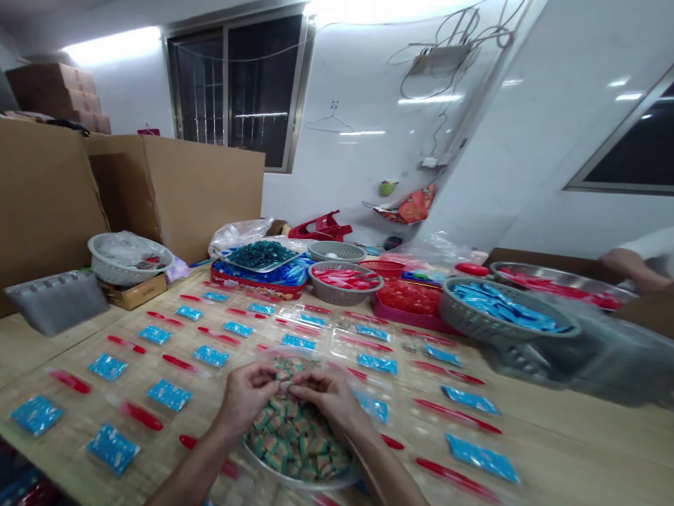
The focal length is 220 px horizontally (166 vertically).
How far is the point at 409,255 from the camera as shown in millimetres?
1184

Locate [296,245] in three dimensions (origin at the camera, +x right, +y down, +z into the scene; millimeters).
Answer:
(-168, -43, 939)

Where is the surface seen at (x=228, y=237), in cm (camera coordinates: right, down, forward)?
(-42.2, -8.5, 80.8)

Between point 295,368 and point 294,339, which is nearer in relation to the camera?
point 295,368

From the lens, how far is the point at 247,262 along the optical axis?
681mm

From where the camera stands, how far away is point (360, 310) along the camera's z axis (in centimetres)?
77.5

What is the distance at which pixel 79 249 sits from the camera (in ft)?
1.504

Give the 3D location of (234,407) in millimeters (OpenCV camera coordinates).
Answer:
(-133, 279, 270)

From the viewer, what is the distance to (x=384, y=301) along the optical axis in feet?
2.593

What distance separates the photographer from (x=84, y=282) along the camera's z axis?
1.234ft

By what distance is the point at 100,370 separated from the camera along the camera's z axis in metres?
0.303

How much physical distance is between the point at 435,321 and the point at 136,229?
3.414ft

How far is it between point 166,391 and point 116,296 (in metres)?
0.364

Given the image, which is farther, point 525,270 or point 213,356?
point 525,270

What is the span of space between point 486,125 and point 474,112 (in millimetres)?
177

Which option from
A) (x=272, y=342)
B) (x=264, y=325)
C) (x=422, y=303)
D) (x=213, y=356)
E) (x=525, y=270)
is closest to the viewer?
(x=213, y=356)

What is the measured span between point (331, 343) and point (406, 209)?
159.9cm

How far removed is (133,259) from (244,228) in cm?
48.8

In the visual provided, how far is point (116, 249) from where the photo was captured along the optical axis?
1.345ft

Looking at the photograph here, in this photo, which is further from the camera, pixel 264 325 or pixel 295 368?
pixel 264 325

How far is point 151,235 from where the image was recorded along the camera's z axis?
587mm

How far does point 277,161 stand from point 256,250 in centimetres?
172.9

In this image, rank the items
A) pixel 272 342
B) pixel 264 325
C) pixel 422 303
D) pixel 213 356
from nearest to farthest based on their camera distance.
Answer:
pixel 213 356 → pixel 272 342 → pixel 264 325 → pixel 422 303
